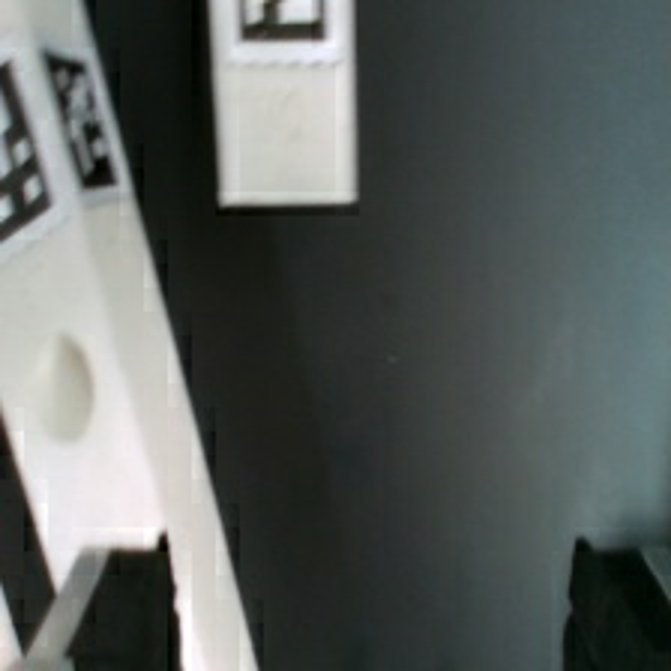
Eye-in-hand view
(1) Give the depth of the surface at 558,40 relative to the camera. Use cm. Round it.
Solution: 13 centimeters
(2) What's the z-distance of the surface at 58,37 from the camera? Use cm. Round it.
Solution: 12 centimeters
(3) How far does the surface at 339,630 lie from the point of view of this shot? Use cm. Round it.
Solution: 15 centimeters
